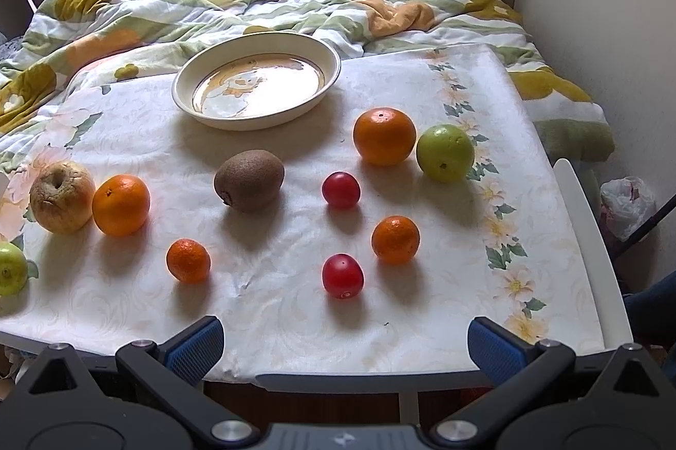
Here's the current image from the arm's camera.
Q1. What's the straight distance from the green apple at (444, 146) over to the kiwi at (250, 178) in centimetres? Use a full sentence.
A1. The distance from the green apple at (444, 146) to the kiwi at (250, 178) is 16.5 cm.

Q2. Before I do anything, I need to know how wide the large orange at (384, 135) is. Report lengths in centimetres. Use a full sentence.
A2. For the large orange at (384, 135), the width is 5.7 cm.

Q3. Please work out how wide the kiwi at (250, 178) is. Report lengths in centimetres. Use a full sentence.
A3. The width of the kiwi at (250, 178) is 5.9 cm.

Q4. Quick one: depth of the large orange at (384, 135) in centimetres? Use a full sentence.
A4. Seen from the camera, the large orange at (384, 135) lies at a depth of 32.9 cm.

